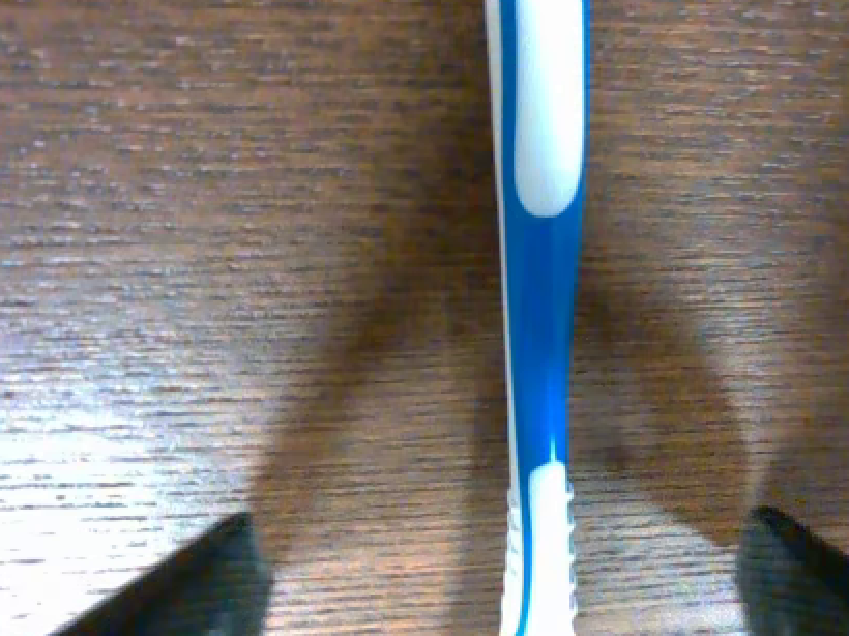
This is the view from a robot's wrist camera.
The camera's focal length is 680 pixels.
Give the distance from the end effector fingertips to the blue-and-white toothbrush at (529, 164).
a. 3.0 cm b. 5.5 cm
b. 5.5 cm
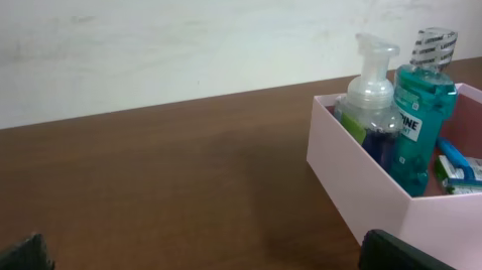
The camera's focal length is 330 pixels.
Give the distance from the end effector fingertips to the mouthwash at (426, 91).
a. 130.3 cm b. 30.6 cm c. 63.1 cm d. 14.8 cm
b. 30.6 cm
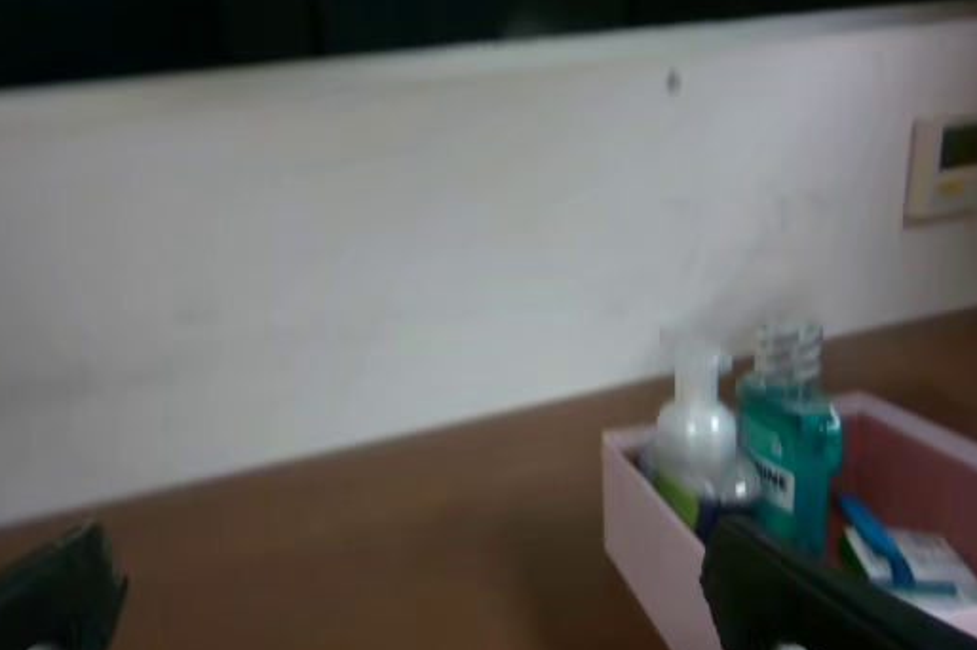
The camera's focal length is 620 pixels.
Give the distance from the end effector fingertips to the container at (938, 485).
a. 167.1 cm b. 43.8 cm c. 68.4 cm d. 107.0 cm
b. 43.8 cm
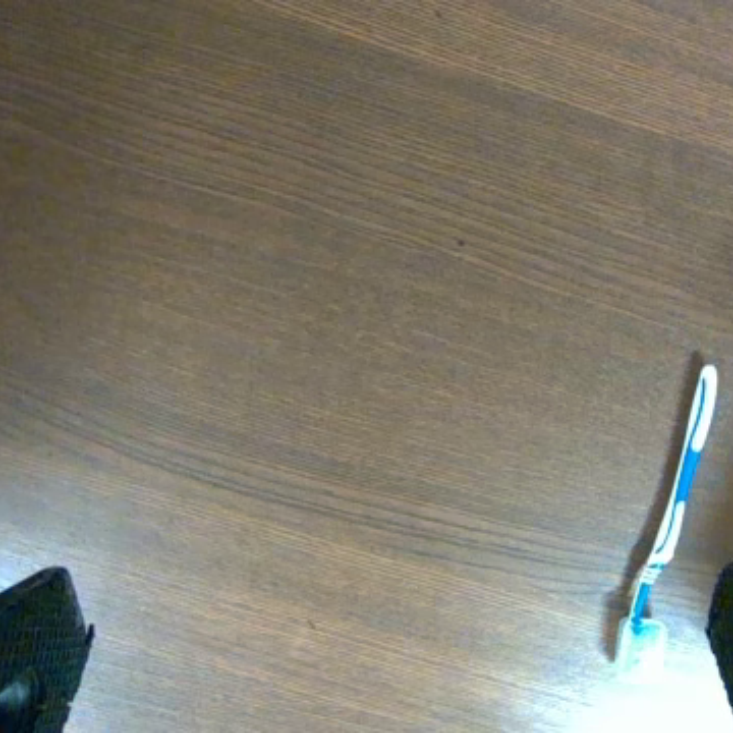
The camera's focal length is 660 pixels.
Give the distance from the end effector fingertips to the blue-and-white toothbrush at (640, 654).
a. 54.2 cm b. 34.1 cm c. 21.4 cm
b. 34.1 cm
